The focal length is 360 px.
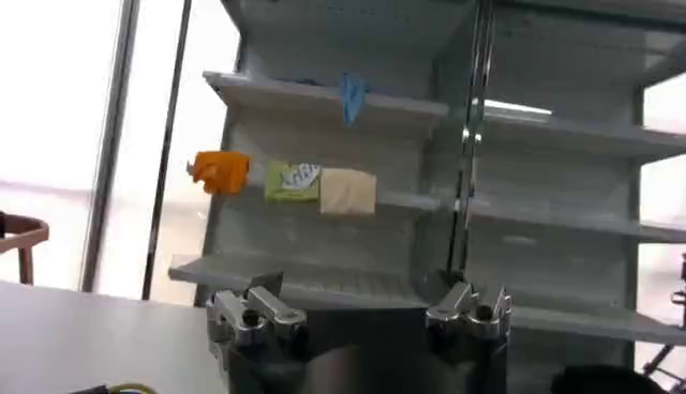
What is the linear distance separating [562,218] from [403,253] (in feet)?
2.050

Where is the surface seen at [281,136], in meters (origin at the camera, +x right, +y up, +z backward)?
(-0.297, 0.304, -1.605)

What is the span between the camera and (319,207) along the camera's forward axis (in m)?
1.200

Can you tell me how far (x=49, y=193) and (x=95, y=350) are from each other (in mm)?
1874

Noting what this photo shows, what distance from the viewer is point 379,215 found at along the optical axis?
61.72 inches

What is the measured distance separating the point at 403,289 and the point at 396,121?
25.94 inches

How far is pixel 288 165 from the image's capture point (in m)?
1.228

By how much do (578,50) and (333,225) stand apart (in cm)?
111.8

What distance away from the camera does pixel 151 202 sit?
1827 millimetres

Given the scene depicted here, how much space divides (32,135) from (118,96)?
0.513 m

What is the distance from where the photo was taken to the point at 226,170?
1.201 meters

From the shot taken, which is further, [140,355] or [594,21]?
[594,21]

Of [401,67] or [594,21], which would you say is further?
[401,67]

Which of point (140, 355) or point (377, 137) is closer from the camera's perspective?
point (140, 355)

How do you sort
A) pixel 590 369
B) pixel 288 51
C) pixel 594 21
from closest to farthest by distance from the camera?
pixel 594 21
pixel 590 369
pixel 288 51

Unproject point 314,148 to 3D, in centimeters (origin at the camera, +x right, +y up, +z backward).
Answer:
(-14.7, 25.0, -160.4)

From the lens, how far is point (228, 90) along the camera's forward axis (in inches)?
52.20

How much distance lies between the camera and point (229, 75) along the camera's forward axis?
1.259 metres

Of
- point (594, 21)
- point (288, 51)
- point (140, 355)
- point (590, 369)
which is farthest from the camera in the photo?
point (288, 51)

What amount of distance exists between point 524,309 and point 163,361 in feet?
4.091

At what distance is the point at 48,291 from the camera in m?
0.663

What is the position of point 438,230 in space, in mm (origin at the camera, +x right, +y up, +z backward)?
(321, -94, -1246)

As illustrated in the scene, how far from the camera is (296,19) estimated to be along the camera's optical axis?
4.874 ft
